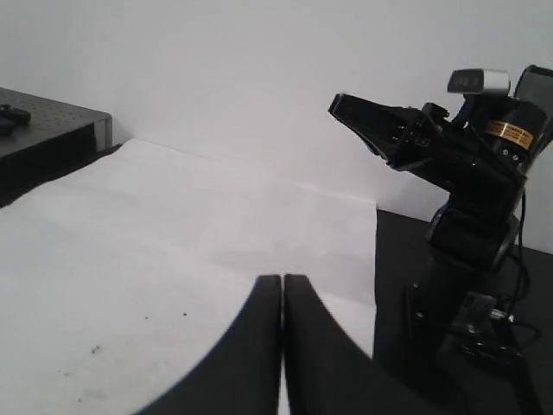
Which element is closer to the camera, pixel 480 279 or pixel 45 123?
pixel 480 279

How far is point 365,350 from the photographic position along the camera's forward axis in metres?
0.552

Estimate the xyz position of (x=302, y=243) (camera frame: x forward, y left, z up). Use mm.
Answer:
(772, -47, -98)

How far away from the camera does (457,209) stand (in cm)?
50.3

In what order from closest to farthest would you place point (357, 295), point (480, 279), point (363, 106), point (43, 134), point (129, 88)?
point (363, 106)
point (480, 279)
point (357, 295)
point (43, 134)
point (129, 88)

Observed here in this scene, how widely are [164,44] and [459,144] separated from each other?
675 millimetres

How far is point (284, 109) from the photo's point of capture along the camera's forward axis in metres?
0.897

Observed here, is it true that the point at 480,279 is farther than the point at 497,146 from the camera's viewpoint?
Yes

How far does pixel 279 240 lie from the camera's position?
77.1cm

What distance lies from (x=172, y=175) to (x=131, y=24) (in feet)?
1.066

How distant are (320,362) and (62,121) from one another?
97.7 centimetres

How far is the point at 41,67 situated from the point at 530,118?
0.977 m

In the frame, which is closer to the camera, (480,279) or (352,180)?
(480,279)

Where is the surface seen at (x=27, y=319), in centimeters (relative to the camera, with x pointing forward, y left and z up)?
(52.6, 30.5, -15.9)

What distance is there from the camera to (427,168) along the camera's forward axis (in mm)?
425

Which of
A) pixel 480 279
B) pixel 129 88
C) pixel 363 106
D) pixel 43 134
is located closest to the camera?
pixel 363 106

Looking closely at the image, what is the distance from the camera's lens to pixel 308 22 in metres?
0.821

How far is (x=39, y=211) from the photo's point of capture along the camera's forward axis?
75.2cm

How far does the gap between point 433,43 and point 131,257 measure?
25.56 inches

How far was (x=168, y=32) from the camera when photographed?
2.884 ft

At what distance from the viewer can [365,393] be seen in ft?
0.211

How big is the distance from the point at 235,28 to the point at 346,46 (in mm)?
223

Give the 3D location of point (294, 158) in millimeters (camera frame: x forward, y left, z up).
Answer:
(933, -38, 67)
